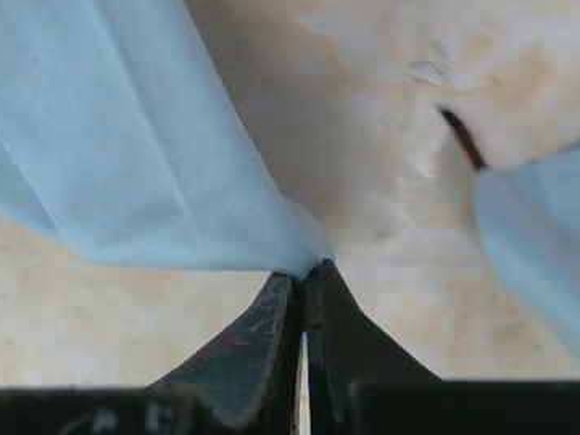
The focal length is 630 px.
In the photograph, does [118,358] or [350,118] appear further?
[118,358]

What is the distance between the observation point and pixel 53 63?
139 millimetres

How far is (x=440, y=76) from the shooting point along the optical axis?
17.5 centimetres

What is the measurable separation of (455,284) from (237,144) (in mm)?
96

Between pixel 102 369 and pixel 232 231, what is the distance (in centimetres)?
9.7

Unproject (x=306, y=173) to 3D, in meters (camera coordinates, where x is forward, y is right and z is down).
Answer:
(0.185, 0.005, -0.013)

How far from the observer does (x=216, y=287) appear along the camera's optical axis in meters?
0.197

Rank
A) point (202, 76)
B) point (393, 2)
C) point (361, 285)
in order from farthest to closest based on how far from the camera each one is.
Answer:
point (361, 285), point (393, 2), point (202, 76)

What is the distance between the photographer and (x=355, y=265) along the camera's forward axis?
7.63 inches

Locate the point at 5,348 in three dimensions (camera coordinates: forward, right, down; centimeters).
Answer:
(20.5, -8.9, 4.1)

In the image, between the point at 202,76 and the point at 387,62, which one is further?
the point at 387,62

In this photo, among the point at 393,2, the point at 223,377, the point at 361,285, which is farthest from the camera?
the point at 361,285

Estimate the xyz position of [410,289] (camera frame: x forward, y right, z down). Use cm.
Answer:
(19.6, 3.7, 2.2)

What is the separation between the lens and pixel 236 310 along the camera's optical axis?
19.9 centimetres

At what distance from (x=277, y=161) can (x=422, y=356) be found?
79 mm

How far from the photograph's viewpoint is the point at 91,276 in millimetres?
196

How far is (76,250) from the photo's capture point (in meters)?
0.151

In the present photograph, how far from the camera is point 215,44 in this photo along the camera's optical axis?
17.3 cm

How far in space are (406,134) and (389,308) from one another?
2.18 inches

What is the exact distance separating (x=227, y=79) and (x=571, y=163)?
0.103 meters

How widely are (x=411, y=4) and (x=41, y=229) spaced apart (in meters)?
0.112

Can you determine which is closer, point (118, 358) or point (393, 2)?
point (393, 2)

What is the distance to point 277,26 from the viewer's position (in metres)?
0.171
